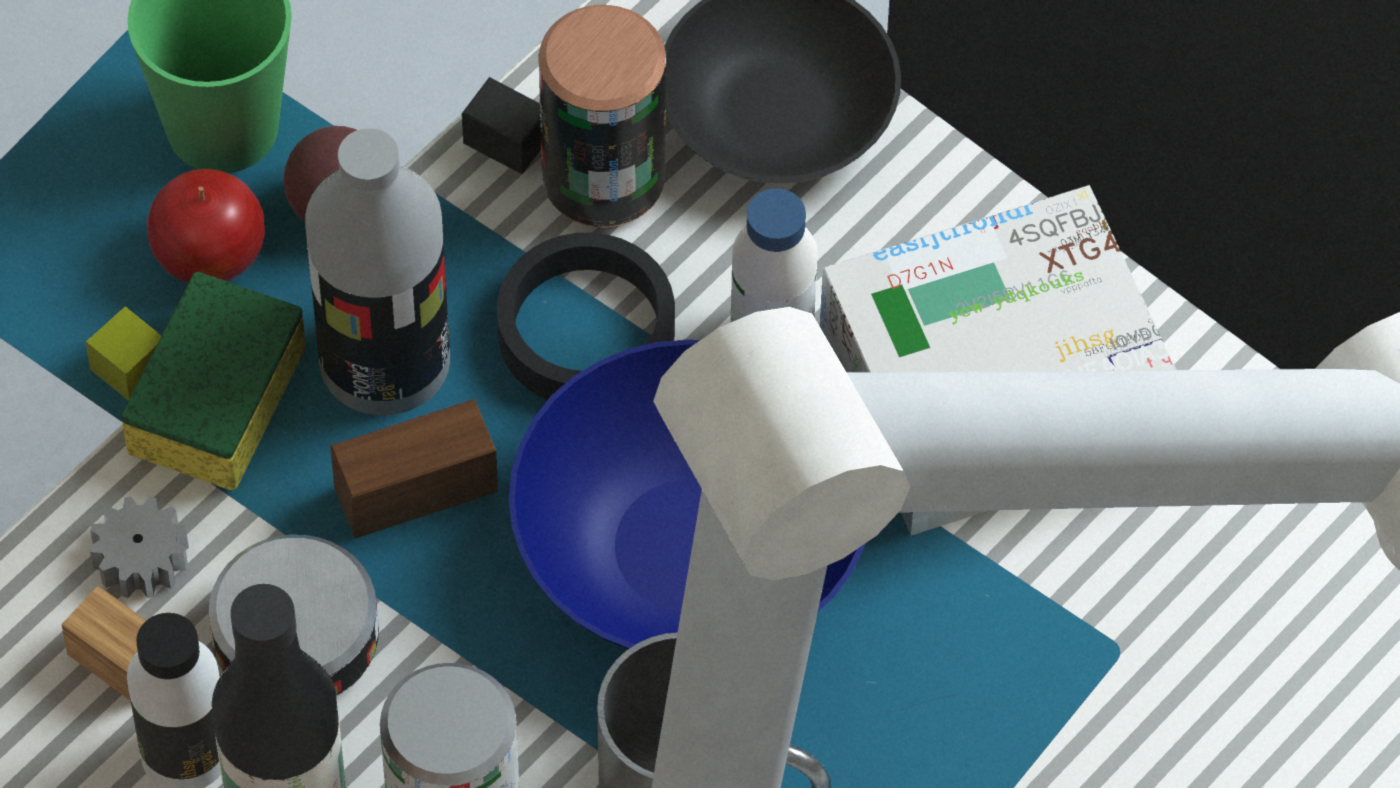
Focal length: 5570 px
From where this photo was taken, how far away is the block at column 103, row 637, in m? Just the number.
2.81
Quick sanity check: pixel column 340, row 570 more than 5 meters out from the camera? Answer yes or no.
no
Give me the direct distance from the block at column 103, row 637 to the cup at column 214, row 75. In m, please. Just the number.
0.36
So how far is pixel column 806, row 383 from the bottle at column 274, row 702, in m? Just the number.
0.68
What's the range from the camera to the cup at column 214, row 75, in m? Just the number.
3.01
How far apart, point to point, are pixel column 1281, row 259 and the gear at column 139, row 547, in m? Just the number.
0.80
